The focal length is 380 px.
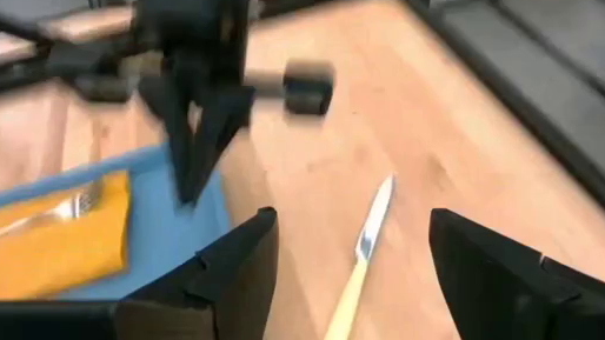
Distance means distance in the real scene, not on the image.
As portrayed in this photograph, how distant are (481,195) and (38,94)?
0.628 metres

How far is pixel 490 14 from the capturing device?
1.896m

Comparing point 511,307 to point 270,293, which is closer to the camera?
point 511,307

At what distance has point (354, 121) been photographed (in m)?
0.463

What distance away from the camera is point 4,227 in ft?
1.381

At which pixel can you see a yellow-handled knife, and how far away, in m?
(358, 265), 0.351 m

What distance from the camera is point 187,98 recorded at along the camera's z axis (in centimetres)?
24.2

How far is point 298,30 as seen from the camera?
23.48 inches

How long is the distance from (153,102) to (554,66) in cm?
188.7

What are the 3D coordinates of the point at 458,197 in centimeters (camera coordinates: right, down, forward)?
(16.0, 2.8, 38.3)

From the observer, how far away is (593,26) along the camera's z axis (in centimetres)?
175.0

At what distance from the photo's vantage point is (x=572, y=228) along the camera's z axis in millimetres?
345

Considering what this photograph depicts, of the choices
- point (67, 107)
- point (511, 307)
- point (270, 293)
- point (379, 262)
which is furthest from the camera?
point (67, 107)

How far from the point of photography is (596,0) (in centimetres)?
187.5

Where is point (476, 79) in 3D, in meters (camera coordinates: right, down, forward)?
(0.226, -0.118, 0.481)

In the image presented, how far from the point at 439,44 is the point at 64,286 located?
54.0 cm

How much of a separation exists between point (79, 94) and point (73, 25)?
54.2 cm

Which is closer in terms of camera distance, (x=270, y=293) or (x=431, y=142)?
(x=270, y=293)
